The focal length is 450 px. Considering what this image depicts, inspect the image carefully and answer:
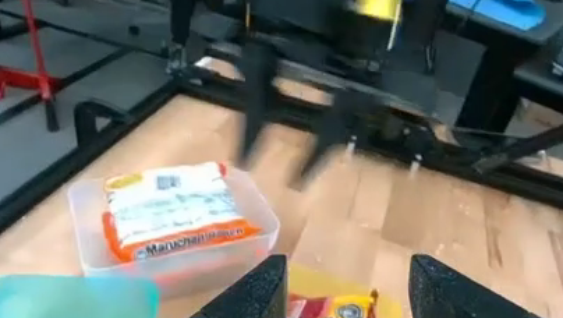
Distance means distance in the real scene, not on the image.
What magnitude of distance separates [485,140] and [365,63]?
22.10 inches

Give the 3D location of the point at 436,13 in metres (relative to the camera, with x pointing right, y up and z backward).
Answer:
(0.198, 0.185, -0.578)

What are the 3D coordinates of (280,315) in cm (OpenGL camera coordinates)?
(0.0, -3.2, -8.9)

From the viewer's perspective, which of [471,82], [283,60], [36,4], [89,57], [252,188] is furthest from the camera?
[36,4]

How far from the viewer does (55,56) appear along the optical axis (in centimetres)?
268.8

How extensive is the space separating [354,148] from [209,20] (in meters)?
0.439

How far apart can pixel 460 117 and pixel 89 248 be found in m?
0.982

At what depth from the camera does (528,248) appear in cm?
59.0

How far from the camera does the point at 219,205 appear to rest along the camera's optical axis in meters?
0.453

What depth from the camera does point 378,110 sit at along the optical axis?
0.991 ft

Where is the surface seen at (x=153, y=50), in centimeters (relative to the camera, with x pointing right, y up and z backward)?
(-80.8, 68.3, -297.6)

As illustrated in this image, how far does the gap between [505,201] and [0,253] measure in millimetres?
665

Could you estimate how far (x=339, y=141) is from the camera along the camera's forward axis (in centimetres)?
31.5

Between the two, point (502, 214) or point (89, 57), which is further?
point (89, 57)

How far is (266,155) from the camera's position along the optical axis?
0.682 m

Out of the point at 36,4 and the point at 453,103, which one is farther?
the point at 36,4

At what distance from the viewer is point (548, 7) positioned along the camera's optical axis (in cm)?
122.2

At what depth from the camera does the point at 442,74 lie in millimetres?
1135

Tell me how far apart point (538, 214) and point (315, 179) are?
1.140 ft

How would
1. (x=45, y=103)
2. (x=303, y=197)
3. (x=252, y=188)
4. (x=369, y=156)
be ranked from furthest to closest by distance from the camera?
(x=45, y=103)
(x=369, y=156)
(x=303, y=197)
(x=252, y=188)

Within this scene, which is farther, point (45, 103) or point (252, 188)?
point (45, 103)

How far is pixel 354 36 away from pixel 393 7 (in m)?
0.042

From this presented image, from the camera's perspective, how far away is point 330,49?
1.019 feet
